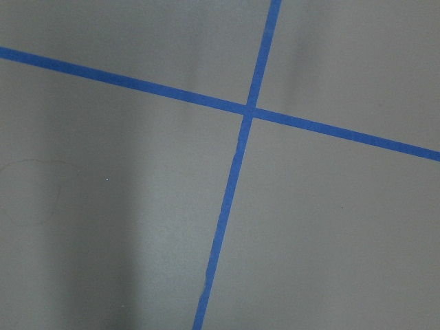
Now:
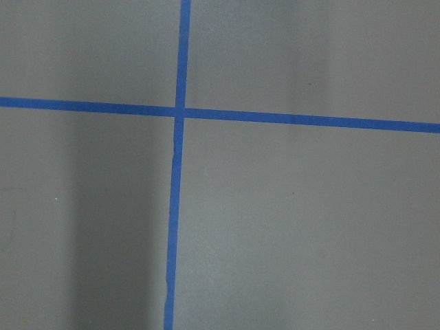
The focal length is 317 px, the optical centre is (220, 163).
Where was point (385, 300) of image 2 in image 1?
[401, 315]
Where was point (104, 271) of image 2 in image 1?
[145, 258]
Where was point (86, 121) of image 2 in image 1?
[153, 104]
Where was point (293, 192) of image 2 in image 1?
[342, 207]
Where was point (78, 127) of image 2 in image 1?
[143, 109]
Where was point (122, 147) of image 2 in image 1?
[185, 137]
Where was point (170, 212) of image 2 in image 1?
[222, 209]
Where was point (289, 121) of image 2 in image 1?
[352, 138]
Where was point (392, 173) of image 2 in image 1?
[433, 202]
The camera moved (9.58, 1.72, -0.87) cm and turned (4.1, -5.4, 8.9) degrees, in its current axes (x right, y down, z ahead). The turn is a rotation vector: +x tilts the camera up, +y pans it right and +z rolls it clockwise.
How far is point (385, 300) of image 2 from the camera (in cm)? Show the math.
Same point in image 1: (401, 315)
Lens distortion: small
Corrected for the turn = (401, 315) rotated by (-4.1, 5.4, -8.9) degrees = (477, 319)
Shift in x = 477 - 385 = 92 px
Pixels from centre = 477 - 220 = 257 px
Depth = (focal length · move right - pixels from centre · move ahead) / shift = (317 · 9.58 - 257 · (-0.87)) / 92 = (3036.86 - (-223.59)) / 92 = 3260.45 / 92 = 35.4 cm
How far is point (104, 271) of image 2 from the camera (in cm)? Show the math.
Same point in image 1: (145, 258)
Lens distortion: small
Corrected for the turn = (145, 258) rotated by (-4.1, 5.4, -8.9) degrees = (192, 290)
Shift in x = 192 - 104 = 88 px
Pixels from centre = 192 - 220 = -28 px
Depth = (focal length · move right - pixels from centre · move ahead) / shift = (317 · 9.58 - (-28) · (-0.87)) / 88 = (3036.86 - 24.36) / 88 = 3012.5 / 88 = 34.2 cm
